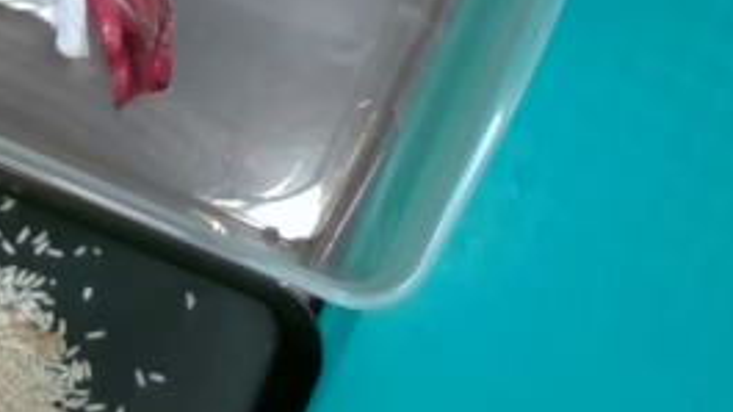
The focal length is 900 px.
**Question:** Tell me how far it is between the spot at pixel column 665, row 26 and the spot at pixel column 601, row 78. Answer in cm. Answer in JSON.
**Answer:** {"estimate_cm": 3.4}

**Question:** Give me the depth of the spot at pixel column 421, row 31. Answer in cm. Answer in JSON.
**Answer:** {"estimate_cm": 34.5}

**Question:** What is the depth value of the spot at pixel column 601, row 78, in cm? Answer in JSON.
**Answer:** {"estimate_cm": 36.4}

**Question:** Estimate, in the real 3D scene, the distance from the spot at pixel column 197, row 217 to the spot at pixel column 421, row 31. Answer in cm. Answer in JSON.
**Answer:** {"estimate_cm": 10.9}

**Question:** Determine whether the spot at pixel column 446, row 20 is located at a distance greater than 20 cm from the camera. Answer in JSON.
**Answer:** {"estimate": true}

**Question:** How far from the camera would you say the spot at pixel column 620, row 78 is, in cm? Answer in JSON.
**Answer:** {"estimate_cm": 36.5}

**Question:** I want to know how far the spot at pixel column 197, row 217 is from the camera. Answer in cm. Answer in JSON.
**Answer:** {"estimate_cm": 32.8}

